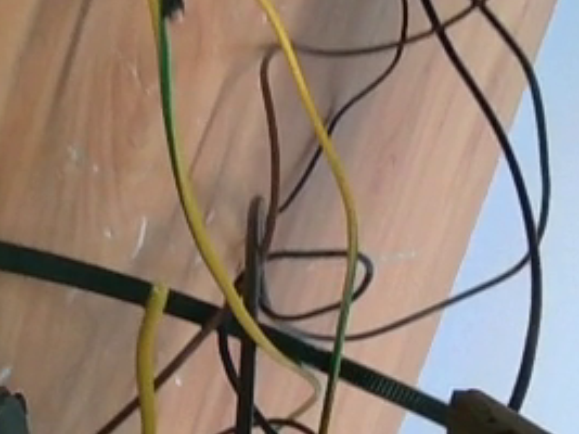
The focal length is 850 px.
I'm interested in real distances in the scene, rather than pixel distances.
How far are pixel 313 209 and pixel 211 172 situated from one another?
0.09 metres

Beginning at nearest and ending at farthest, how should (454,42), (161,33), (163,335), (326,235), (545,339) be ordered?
(161,33), (163,335), (326,235), (454,42), (545,339)

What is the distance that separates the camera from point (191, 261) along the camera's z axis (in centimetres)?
20.4

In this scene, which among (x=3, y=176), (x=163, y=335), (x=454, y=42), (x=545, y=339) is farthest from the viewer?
(x=545, y=339)

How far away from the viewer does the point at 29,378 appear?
0.500ft

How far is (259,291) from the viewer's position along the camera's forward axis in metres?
0.24

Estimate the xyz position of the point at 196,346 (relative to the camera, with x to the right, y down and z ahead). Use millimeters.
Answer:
(-25, 35, 222)

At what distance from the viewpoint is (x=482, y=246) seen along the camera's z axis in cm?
69.9

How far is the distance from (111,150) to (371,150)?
7.10 inches

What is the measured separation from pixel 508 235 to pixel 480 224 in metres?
0.02

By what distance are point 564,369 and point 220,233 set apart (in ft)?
1.71

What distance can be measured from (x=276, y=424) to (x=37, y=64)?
219mm

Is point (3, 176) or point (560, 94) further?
point (560, 94)

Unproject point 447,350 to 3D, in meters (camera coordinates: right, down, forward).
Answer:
(0.129, 0.110, 0.692)

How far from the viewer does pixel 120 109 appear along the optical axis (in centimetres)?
15.5

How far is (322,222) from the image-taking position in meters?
0.29

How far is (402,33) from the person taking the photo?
1.006 ft

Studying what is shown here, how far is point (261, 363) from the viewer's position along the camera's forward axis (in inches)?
11.14

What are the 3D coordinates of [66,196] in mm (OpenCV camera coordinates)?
(-39, -3, 147)

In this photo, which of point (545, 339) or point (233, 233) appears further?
point (545, 339)

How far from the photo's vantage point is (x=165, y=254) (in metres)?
0.19

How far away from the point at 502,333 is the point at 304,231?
447mm
